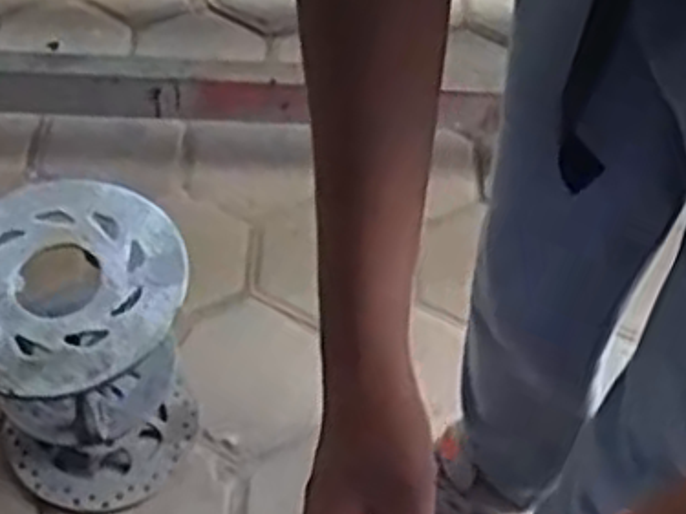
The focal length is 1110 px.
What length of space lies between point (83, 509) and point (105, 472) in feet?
0.15

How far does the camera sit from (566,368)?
0.91 metres

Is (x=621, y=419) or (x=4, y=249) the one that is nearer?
(x=621, y=419)

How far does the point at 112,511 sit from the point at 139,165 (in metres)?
0.52

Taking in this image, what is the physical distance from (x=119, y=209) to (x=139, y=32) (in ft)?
2.00

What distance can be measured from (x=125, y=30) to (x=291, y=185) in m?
0.37

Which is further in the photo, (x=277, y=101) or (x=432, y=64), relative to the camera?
(x=277, y=101)

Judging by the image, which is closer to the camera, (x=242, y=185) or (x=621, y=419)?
(x=621, y=419)

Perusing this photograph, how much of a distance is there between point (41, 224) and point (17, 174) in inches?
16.42

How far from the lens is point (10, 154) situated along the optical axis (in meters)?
1.48

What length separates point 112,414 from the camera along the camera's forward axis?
109.4 centimetres

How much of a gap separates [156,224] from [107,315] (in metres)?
0.12

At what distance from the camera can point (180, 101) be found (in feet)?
4.47

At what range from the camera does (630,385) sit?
821 millimetres

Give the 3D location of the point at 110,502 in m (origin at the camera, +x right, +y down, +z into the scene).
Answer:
(-0.249, 0.263, 1.187)

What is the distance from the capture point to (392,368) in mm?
530

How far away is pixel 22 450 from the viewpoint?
120.7cm

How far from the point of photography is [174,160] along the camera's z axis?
4.951 ft

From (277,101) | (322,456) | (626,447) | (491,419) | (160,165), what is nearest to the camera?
(322,456)

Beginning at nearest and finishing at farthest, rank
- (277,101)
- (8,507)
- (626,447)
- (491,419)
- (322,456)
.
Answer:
1. (322,456)
2. (626,447)
3. (491,419)
4. (8,507)
5. (277,101)

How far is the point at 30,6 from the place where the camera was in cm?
166.0

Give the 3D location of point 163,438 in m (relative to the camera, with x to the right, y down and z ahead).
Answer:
(-0.200, 0.202, 1.236)

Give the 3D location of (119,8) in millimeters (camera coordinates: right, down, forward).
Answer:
(-337, -375, 1666)
